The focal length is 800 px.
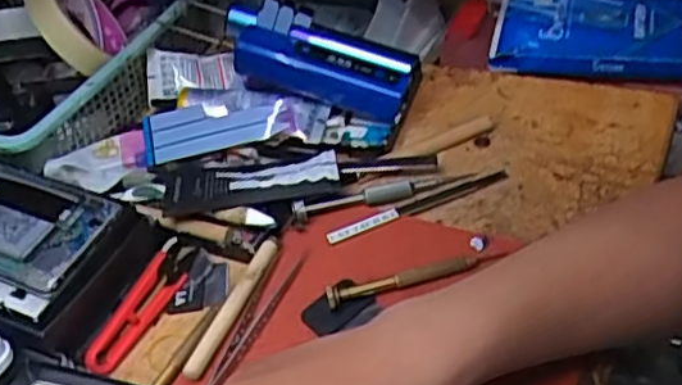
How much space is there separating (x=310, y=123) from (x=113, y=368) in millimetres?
219

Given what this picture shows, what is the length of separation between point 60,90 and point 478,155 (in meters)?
0.326

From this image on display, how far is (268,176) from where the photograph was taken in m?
0.521

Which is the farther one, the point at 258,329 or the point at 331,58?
the point at 331,58

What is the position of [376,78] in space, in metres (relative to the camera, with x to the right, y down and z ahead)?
(0.024, -0.079, 0.555)

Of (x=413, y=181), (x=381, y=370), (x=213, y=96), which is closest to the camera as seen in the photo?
(x=381, y=370)

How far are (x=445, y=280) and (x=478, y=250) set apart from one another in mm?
27

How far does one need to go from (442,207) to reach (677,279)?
15.9 centimetres

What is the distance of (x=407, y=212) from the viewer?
0.513 meters

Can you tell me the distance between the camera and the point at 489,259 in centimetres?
47.4

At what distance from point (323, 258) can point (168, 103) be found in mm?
179

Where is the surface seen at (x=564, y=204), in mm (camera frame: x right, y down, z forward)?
(138, 8, 502)

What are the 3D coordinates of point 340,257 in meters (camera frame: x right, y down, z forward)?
(0.000, 0.040, 0.496)

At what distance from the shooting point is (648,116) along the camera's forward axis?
1.767 ft

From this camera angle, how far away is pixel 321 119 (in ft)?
1.894

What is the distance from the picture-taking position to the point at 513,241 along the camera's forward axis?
0.484m

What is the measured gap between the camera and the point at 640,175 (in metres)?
0.507

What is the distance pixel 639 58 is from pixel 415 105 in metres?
0.161

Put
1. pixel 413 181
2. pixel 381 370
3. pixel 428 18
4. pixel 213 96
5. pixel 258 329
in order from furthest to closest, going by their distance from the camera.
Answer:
pixel 428 18, pixel 213 96, pixel 413 181, pixel 258 329, pixel 381 370

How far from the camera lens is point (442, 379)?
1.126ft

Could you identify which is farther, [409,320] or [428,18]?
[428,18]

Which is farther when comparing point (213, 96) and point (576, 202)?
point (213, 96)

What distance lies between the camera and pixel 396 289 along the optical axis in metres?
0.465
